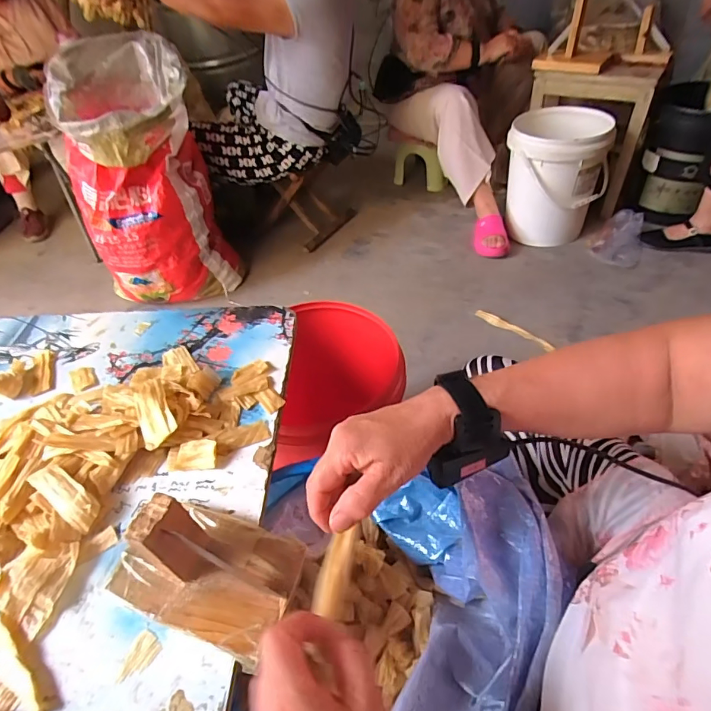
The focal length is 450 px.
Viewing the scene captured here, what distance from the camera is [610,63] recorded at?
4.151ft

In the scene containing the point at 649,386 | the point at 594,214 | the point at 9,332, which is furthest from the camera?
the point at 594,214

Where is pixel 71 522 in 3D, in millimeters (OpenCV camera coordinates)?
(-252, 148, 397)

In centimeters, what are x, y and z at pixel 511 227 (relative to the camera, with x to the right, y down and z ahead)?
(51.2, -42.1, 146.8)

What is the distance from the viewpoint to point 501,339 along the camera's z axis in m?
1.196

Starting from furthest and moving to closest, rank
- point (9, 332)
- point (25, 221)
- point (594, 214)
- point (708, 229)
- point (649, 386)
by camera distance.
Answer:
point (25, 221) → point (594, 214) → point (708, 229) → point (9, 332) → point (649, 386)

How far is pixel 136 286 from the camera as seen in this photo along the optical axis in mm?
1293

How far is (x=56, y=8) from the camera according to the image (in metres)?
1.497

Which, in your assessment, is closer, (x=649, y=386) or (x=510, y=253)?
(x=649, y=386)

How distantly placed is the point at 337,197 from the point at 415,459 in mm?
1453

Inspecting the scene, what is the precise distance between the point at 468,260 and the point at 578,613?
123.2cm

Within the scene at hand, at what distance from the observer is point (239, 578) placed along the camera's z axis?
0.355m

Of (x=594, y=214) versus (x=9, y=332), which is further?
(x=594, y=214)

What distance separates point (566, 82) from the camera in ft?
4.324

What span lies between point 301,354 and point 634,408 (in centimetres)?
66.8

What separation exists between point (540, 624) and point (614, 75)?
1.482 m

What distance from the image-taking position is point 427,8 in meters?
1.290

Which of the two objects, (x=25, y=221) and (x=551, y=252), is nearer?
(x=551, y=252)

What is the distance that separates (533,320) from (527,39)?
2.941 ft

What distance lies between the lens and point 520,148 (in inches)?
49.04

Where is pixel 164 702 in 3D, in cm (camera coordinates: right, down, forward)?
(-13.4, 24.4, 31.5)

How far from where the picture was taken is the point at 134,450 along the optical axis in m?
0.442

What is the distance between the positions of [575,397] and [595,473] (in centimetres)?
17.5
